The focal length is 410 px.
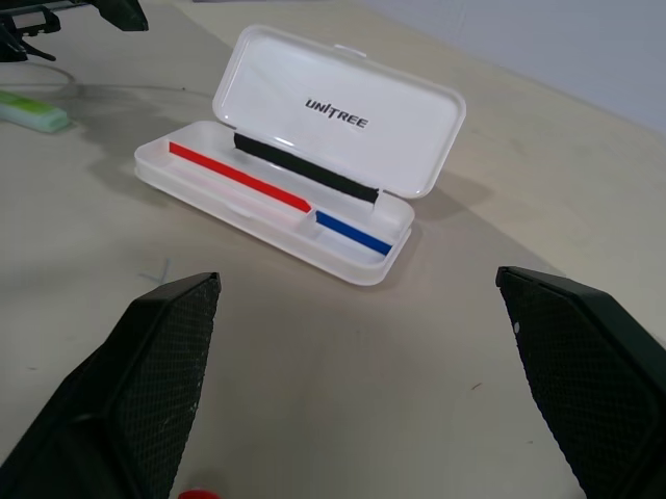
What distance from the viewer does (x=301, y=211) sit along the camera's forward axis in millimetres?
279

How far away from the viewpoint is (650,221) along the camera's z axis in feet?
1.133

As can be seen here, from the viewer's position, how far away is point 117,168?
296 mm

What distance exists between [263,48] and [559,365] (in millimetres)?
326

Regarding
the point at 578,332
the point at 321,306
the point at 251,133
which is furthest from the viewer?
the point at 251,133

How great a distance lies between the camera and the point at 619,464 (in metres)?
0.061

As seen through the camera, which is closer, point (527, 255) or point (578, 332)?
point (578, 332)

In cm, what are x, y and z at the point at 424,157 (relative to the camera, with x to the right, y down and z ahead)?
(7.0, -6.6, 29.6)

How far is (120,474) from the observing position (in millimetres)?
57

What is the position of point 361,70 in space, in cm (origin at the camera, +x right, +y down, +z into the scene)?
(2.6, -13.5, 30.8)

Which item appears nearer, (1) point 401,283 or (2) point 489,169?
(1) point 401,283

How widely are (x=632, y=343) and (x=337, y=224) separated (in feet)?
0.711

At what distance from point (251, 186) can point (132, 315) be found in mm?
225

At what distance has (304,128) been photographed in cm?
31.8

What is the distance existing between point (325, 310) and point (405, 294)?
4.8 centimetres

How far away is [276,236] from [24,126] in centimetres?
23.1

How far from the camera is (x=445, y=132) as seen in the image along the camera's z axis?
0.957 feet

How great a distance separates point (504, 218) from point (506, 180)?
0.065 meters

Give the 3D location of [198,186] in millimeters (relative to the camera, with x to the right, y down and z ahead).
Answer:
(-83, -41, 267)

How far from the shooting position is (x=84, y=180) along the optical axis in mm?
280

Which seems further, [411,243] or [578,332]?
[411,243]

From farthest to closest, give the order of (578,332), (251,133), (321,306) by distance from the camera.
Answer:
(251,133) → (321,306) → (578,332)

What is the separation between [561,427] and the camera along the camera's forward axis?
0.074m
